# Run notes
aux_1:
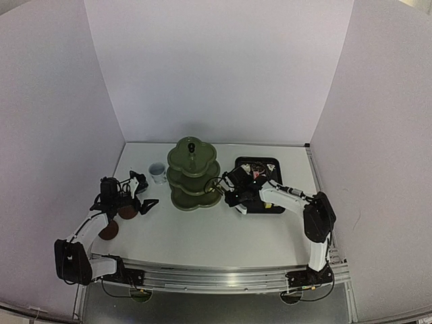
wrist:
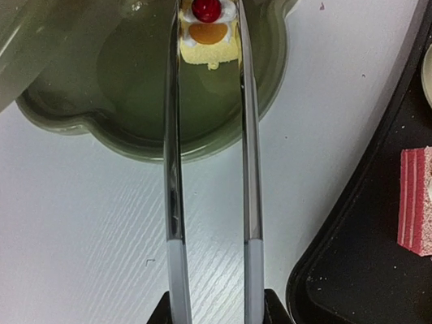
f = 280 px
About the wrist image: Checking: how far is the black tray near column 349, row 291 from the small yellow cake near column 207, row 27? 187 mm.
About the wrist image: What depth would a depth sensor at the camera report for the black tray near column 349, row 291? 166 mm.
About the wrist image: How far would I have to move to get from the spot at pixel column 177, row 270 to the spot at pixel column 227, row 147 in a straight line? 118 mm.
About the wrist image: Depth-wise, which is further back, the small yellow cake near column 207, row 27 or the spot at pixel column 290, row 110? The spot at pixel column 290, row 110.
